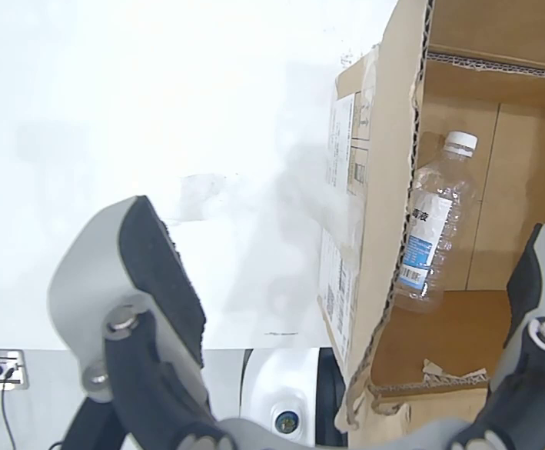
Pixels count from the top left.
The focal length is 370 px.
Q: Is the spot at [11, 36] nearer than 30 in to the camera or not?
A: Yes
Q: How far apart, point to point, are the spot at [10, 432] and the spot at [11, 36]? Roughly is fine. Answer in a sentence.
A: The actual distance between the spot at [10, 432] and the spot at [11, 36] is close to 48 in.
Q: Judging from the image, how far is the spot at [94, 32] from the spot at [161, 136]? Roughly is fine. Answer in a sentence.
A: The estimated distance from the spot at [161, 136] to the spot at [94, 32] is 4 in.
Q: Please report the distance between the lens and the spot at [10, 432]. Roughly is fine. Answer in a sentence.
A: By my estimate, the spot at [10, 432] is 45 in from the camera.
